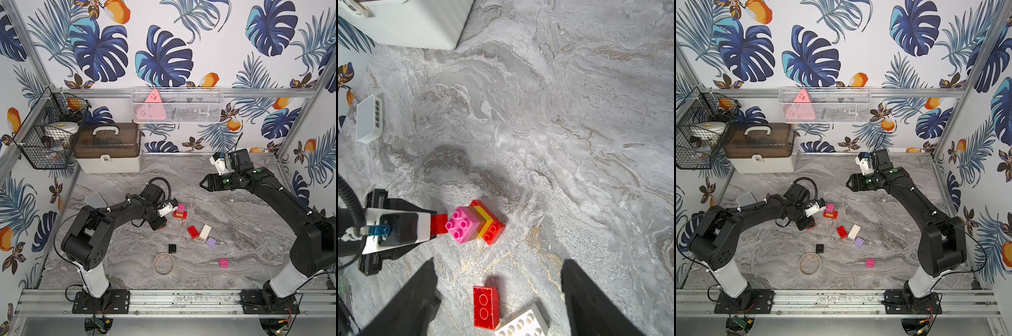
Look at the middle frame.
To point right at the loose red brick at x=485, y=306, I need to shift two centimetres left and twenty centimetres down.
Counting only the direction the gripper points, the pink brick at x=462, y=224 is ahead of the jaw tips by twelve centimetres.
To be in line with the pink brick at x=462, y=224, the fingertips should slide five centimetres left.
